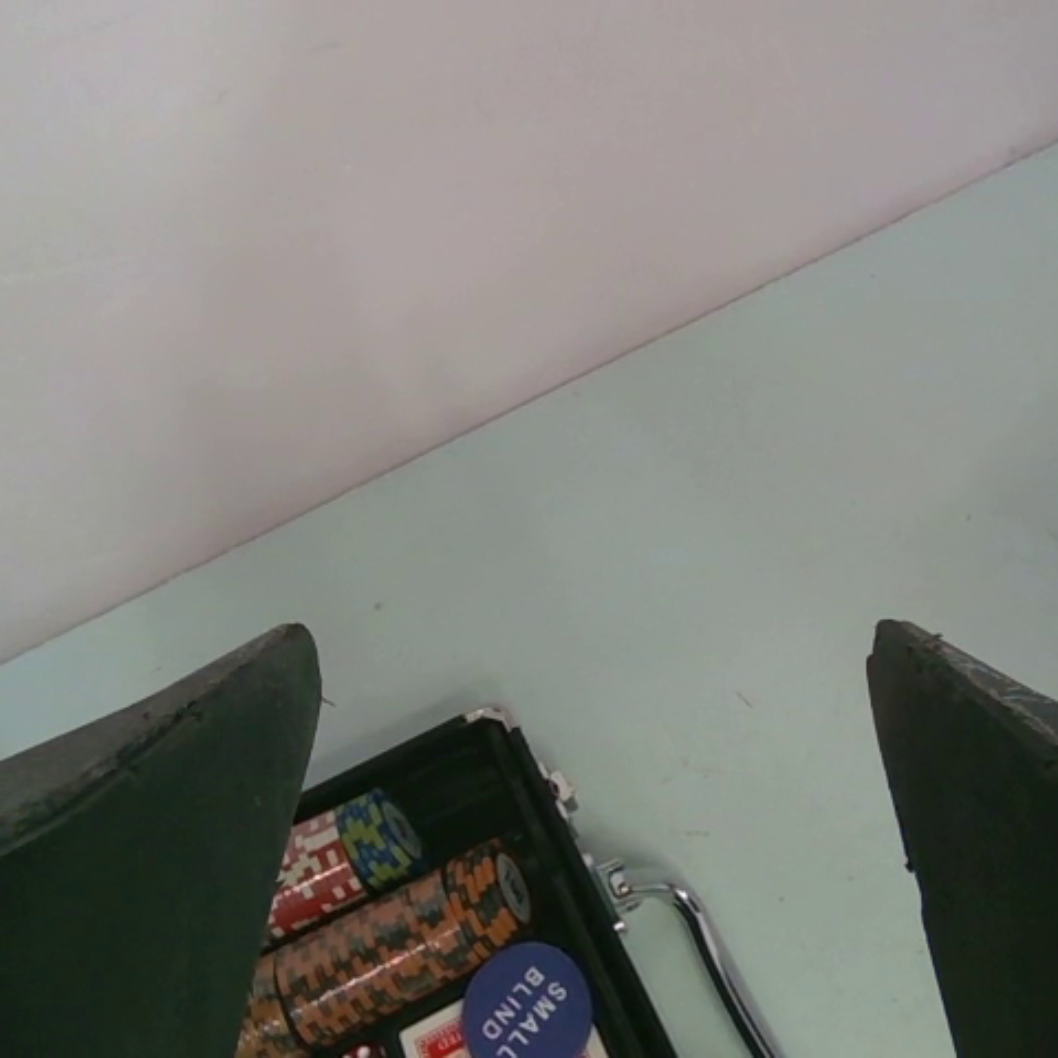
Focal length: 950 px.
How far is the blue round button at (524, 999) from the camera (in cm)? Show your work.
Physical size: about 4.5 cm
Edge pixels: (466, 999), (589, 999)
Size in pixels = 589 - 466 = 123 px
Distance from the camera = focal length * physical size / size in pixels = 950 * 4.5 / 123 = 34.8 cm
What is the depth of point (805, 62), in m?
0.524
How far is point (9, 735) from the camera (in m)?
0.478
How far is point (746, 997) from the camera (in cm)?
35.6
